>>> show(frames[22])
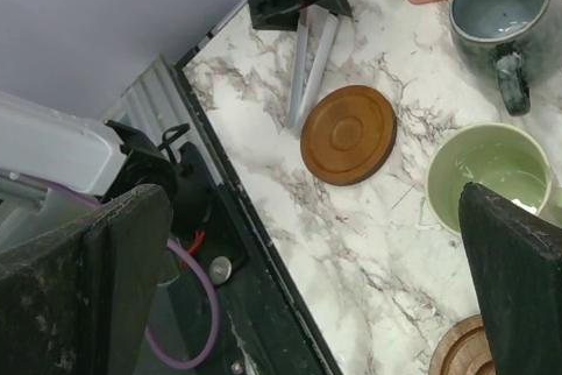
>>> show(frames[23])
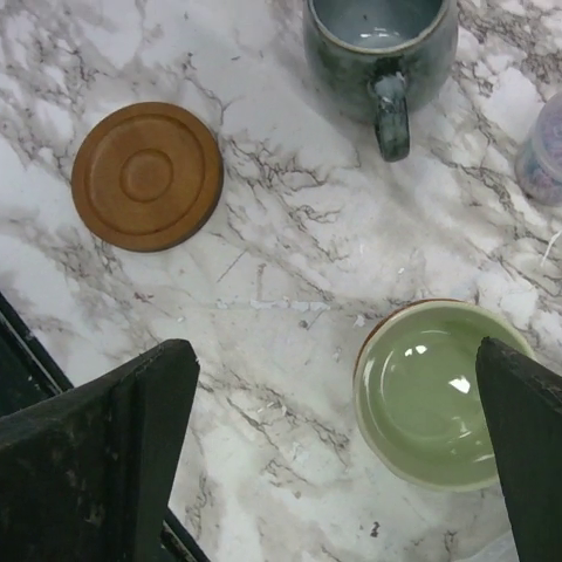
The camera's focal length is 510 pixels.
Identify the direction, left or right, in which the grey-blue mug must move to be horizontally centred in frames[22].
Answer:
left
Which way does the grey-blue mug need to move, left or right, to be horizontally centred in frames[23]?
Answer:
left
